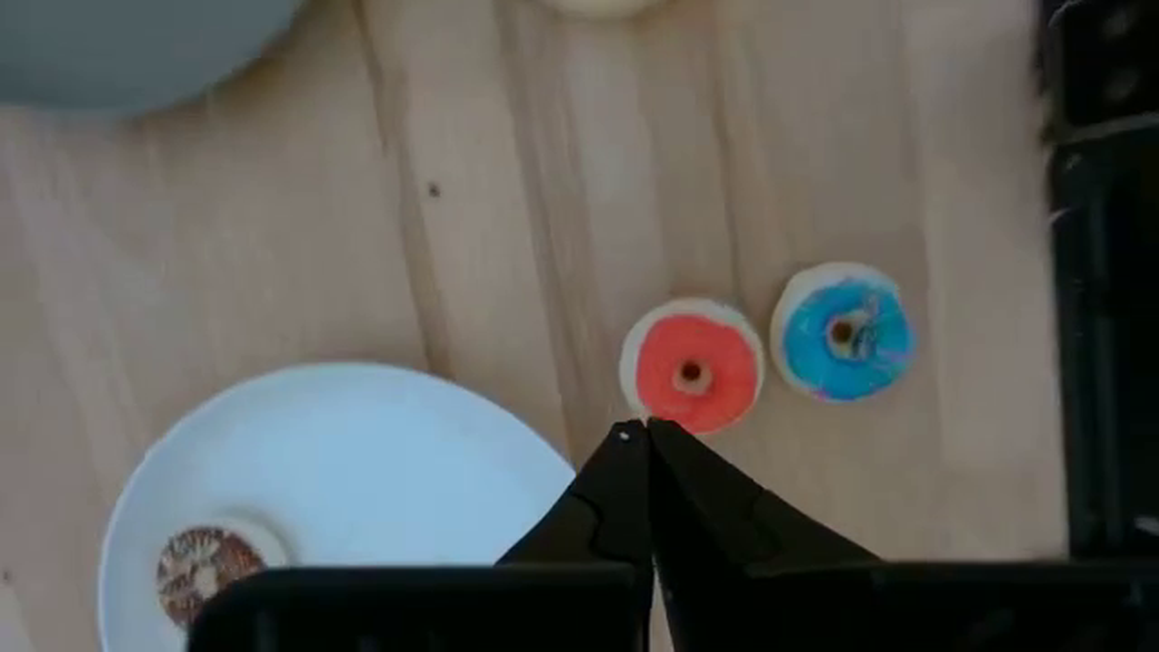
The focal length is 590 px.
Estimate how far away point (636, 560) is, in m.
0.058
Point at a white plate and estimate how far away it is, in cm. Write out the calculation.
Pixel: (388, 469)
Edge pixels: (103, 546), (527, 428)
Apparent size = sqrt((527 - 103)^2 + (546 - 428)^2) = 440 px
True size: about 16.0 cm
Depth = focal length * true size / apparent size = 590 * 16.0 / 440 = 21.5 cm
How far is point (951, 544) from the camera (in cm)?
22.7
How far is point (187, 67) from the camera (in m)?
0.195
